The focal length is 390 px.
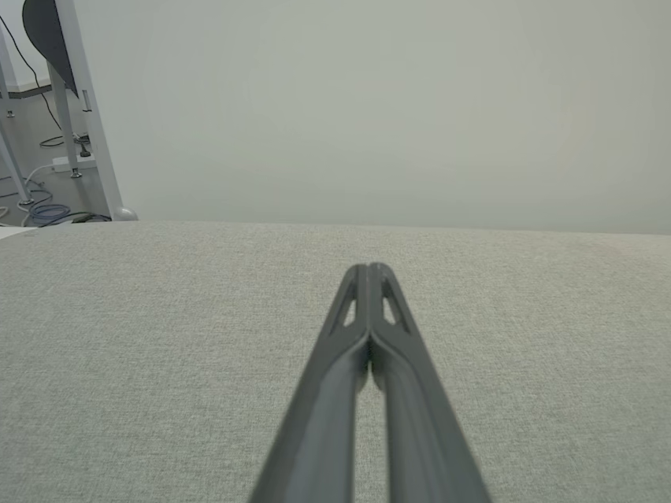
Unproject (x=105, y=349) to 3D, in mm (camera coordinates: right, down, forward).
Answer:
(-170, 72, 290)

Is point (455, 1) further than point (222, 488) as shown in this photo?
Yes

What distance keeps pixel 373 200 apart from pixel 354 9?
0.308m

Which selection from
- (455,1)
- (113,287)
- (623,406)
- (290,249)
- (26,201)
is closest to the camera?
(623,406)

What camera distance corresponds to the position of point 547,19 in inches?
21.19

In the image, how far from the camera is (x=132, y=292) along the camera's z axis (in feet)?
1.134

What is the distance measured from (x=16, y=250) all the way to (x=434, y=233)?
18.68 inches

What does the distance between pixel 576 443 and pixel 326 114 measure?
558 millimetres

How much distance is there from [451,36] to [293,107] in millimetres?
267

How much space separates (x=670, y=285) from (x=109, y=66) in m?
0.822

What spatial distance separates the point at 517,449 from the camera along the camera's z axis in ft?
0.748

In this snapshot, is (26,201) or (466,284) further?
(26,201)

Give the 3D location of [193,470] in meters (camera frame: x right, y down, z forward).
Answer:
(-0.080, 0.123, 0.217)

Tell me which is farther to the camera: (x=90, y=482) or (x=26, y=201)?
(x=26, y=201)

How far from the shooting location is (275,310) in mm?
328

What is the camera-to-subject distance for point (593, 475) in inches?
8.49

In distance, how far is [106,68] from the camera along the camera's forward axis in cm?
61.7

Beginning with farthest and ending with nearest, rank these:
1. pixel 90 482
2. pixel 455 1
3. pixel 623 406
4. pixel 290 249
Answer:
pixel 455 1 → pixel 290 249 → pixel 623 406 → pixel 90 482

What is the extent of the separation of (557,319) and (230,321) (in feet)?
0.915

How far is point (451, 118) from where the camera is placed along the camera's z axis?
62.5 cm

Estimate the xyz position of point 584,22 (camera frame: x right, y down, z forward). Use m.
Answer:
(0.369, -0.340, 0.536)

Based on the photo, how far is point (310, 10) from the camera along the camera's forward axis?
1.822 ft

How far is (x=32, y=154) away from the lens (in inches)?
68.05
